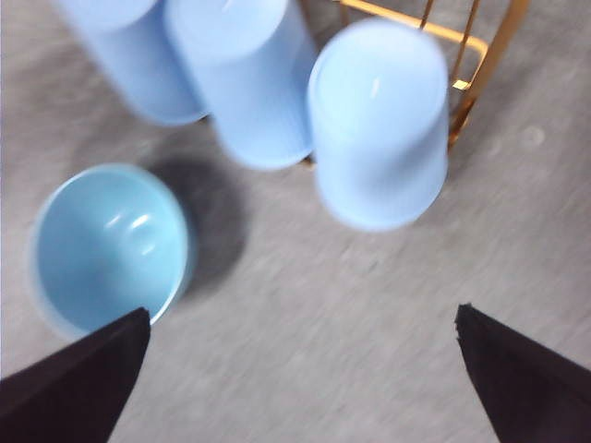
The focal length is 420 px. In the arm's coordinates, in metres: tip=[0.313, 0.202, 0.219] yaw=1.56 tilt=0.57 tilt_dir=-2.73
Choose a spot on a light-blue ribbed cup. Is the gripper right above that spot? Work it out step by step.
Light-blue ribbed cup: at (379, 80)
Spot straight below the gripper: (366, 297)
Gap right in the picture ≈ 0.020 m
Gap up in the picture ≈ 0.091 m
Picture right, in the arm's axes = (cos(yaw), sin(yaw)) = (cos(1.56), sin(1.56)) = (0.011, 1.000)
Picture up, in the arm's axes = (-sin(yaw), cos(yaw)) = (-1.000, 0.011)
Move = gap right * picture right + gap up * picture up = 0.020 * (0.011, 1.000) + 0.091 * (-1.000, 0.011) = (-0.091, 0.021) m
Target = tip + move = (0.313, 0.202) + (-0.091, 0.021) = (0.222, 0.223) m
Distance to move = sqrt((-0.091)^2 + 0.021^2) = 0.093 m
Lined up (within 0.02 m)? 0.093 >= 0.02, so no
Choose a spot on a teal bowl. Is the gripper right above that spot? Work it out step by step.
Teal bowl: at (115, 249)
Spot straight below the gripper: (366, 297)
Gap right in the picture ≈ -0.196 m
Gap up in the picture ≈ 0.035 m
Picture right, in the arm's axes = (cos(yaw), sin(yaw)) = (cos(1.56), sin(1.56)) = (0.011, 1.000)
Picture up, in the arm's axes = (-sin(yaw), cos(yaw)) = (-1.000, 0.011)
Move = gap right * picture right + gap up * picture up = -0.196 * (0.011, 1.000) + 0.035 * (-1.000, 0.011) = (-0.037, -0.196) m
Target = tip + move = (0.313, 0.202) + (-0.037, -0.196) = (0.276, 0.006) m
Distance to move = sqrt((-0.037)^2 + (-0.196)^2) = 0.199 m
Lined up (within 0.02 m)? 0.199 >= 0.02, so no
